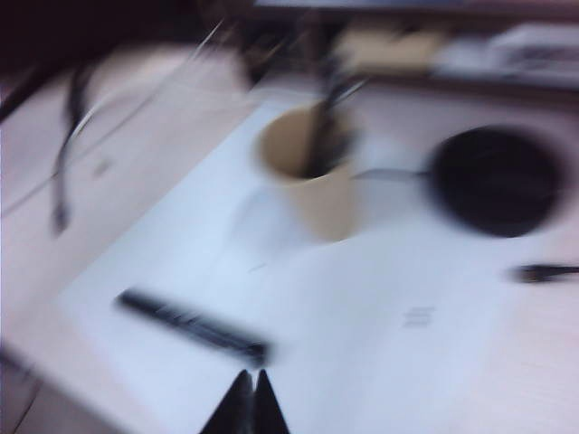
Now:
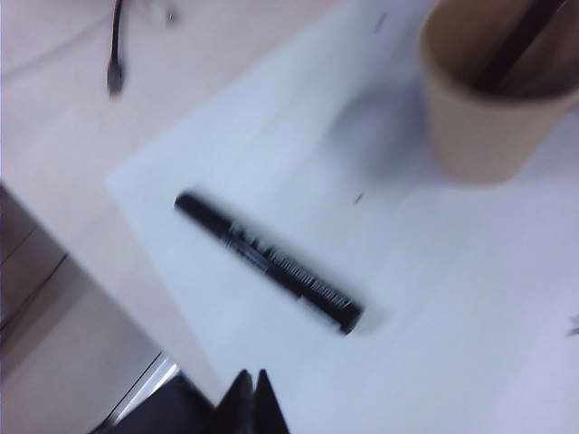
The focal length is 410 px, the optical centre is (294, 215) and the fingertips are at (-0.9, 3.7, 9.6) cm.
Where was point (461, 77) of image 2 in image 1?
[292, 173]
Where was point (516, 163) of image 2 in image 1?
[348, 217]
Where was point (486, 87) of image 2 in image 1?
[307, 174]
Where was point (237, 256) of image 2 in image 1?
[169, 331]
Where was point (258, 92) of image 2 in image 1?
[173, 210]
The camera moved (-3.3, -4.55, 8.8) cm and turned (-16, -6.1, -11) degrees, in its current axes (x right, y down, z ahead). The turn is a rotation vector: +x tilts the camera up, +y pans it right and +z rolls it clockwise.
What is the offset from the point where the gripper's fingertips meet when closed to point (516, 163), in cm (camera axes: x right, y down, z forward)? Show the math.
Same point in image 1: (348, 217)
Lens distortion: small
Without the rotation = (348, 217) rotated by (16, 6.1, 11) degrees = (406, 115)
Shift in x = 406 - 516 = -110 px
Pixels from centre = 406 - 294 = 112 px
Depth = (focal length · move right - pixels from centre · move ahead) / shift = (410 · (-3.3) - 112 · 8.8) / (-110) = (-1353 - 985.6) / (-110) = -2338.6 / (-110) = 21.3 cm
Right of the camera = (x - centre x) · depth / focal length = (516 - 294) · 21.3 / 410 = 11.5 cm
Down from the camera = (y - centre y) · depth / focal length = (163 - 215) · 21.3 / 410 = -2.7 cm
From the fingertips = (right, down, depth) - fingertips = (11.5, -2.7, 21.3) - (-0.9, 3.7, 9.6) = (12.4, -6.4, 11.7) cm
If I closed now, would that point be between the fingertips? no
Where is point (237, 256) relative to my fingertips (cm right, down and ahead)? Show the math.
Same point in image 1: (169, 331)
Lens distortion: small
Without the rotation = (169, 331) rotated by (16, 6.1, 11) degrees = (210, 192)
Shift in y = 192 - 256 = -64 px
Pixels from centre = 192 - 215 = -23 px
Depth = (focal length · move down - pixels from centre · move ahead) / shift = (410 · (-4.55) - (-23) · 8.8) / (-64) = (-1865.5 - (-202.4)) / (-64) = -1663.1 / (-64) = 26.0 cm
Right of the camera = (x - centre x) · depth / focal length = (237 - 294) · 26.0 / 410 = -3.6 cm
Down from the camera = (y - centre y) · depth / focal length = (256 - 215) · 26.0 / 410 = 2.6 cm
From the fingertips = (right, down, depth) - fingertips = (-3.6, 2.6, 26.0) - (-0.9, 3.7, 9.6) = (-2.7, -1.1, 16.4) cm
If I closed now, would that point be between the fingertips? no
